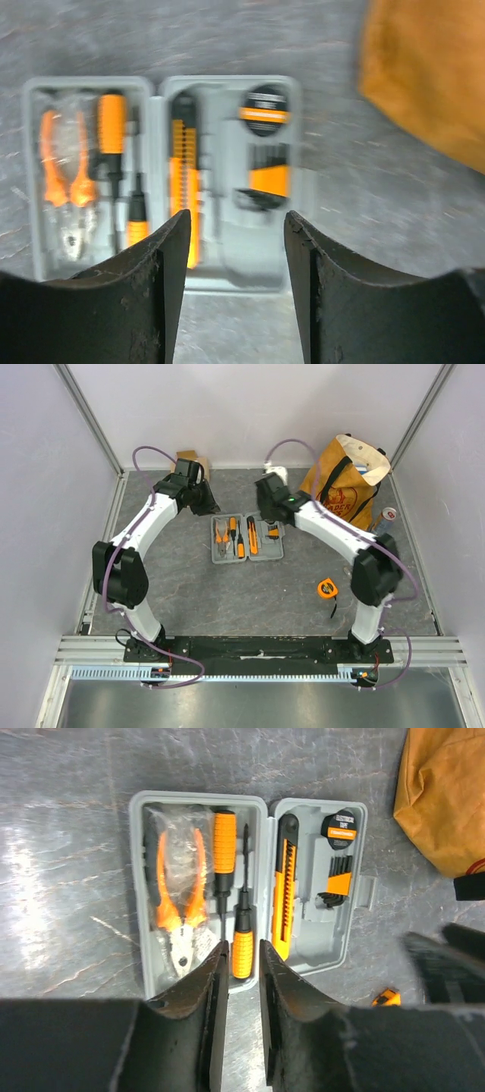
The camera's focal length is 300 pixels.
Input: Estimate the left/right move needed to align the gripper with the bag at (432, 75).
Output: Right by 14.2 cm
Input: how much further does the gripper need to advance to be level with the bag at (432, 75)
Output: Around 11.1 cm
